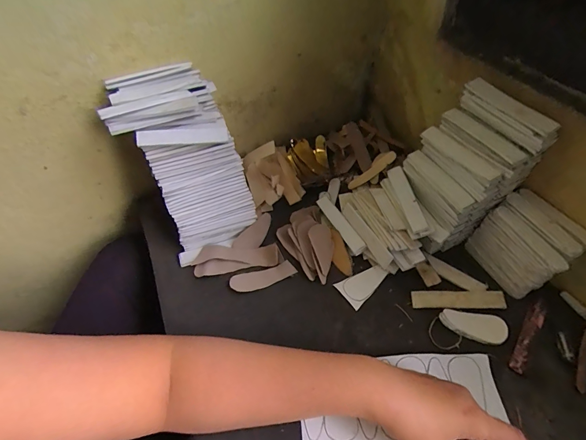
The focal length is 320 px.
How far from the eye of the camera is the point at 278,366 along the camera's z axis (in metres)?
0.30

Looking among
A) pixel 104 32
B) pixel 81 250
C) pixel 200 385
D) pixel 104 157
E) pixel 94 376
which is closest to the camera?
pixel 94 376

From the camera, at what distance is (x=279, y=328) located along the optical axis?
15.46 inches

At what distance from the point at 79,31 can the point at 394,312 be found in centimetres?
49.7

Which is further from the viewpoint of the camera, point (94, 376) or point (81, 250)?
point (81, 250)

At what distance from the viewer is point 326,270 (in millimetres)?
433

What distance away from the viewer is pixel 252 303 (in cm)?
41.0

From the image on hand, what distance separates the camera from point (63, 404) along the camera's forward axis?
0.741 ft

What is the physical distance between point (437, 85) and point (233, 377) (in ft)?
1.47

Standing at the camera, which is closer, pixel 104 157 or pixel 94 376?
pixel 94 376

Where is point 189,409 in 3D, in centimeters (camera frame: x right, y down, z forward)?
(-9.1, 16.6, 28.5)

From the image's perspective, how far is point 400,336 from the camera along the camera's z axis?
376mm

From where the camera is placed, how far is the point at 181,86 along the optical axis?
0.42m

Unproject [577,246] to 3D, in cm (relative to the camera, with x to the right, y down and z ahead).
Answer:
(29.5, 2.7, 33.6)

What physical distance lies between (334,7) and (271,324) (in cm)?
45.2

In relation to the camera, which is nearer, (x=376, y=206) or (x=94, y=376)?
(x=94, y=376)

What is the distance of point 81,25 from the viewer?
0.37m

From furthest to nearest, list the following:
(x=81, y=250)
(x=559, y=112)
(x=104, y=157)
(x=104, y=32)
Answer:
(x=81, y=250)
(x=104, y=157)
(x=104, y=32)
(x=559, y=112)

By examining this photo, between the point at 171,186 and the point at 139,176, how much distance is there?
5.05 inches

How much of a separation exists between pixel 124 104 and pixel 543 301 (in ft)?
1.83

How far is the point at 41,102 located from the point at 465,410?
55.4 cm

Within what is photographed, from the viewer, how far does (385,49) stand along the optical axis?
1.712 feet

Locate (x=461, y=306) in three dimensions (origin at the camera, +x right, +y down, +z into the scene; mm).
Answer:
(203, 104, 389)
